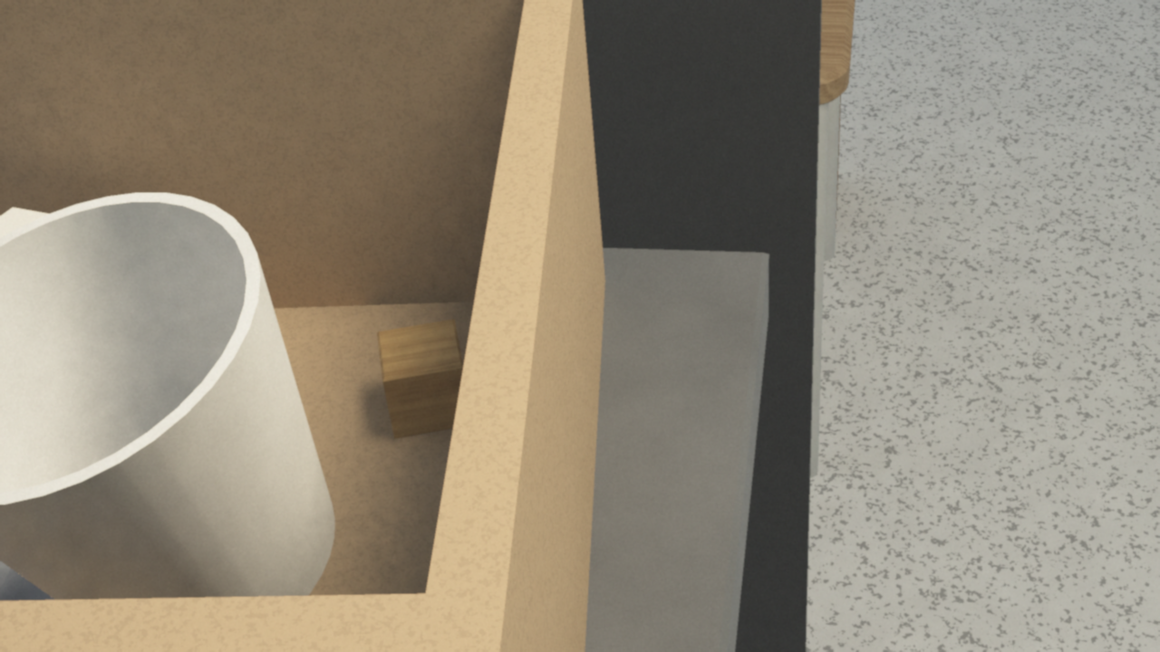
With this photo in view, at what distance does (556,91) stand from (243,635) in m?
0.176

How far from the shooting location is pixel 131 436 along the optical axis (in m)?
0.377

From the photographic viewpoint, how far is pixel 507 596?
0.801 ft

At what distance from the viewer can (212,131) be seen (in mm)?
466

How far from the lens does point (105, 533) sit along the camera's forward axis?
0.299m

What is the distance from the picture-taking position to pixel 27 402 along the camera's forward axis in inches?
14.00

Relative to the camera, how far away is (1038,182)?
1.921 meters

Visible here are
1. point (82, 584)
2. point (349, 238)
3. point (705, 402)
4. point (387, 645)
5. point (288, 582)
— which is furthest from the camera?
point (349, 238)

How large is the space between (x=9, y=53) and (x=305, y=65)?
0.293 ft

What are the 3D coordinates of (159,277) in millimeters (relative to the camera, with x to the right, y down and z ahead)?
(-99, -11, 354)

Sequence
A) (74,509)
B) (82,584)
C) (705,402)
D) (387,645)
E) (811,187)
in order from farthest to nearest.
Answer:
(811,187)
(705,402)
(82,584)
(74,509)
(387,645)

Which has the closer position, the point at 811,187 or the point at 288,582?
the point at 288,582

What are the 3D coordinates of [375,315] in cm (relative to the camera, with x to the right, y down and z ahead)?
(-6.8, -0.3, 50.0)

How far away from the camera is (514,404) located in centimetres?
28.0

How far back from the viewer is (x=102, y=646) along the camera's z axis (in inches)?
9.49

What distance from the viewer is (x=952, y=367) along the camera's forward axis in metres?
1.651

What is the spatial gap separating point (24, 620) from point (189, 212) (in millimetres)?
116

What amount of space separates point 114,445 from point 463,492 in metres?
0.148

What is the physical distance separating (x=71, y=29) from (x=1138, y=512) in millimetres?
1257

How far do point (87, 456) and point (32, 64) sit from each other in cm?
14.6

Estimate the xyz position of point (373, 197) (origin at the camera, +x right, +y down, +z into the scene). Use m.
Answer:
(-0.065, -0.041, 0.478)

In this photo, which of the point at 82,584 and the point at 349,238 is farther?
the point at 349,238

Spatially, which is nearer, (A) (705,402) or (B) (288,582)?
(B) (288,582)
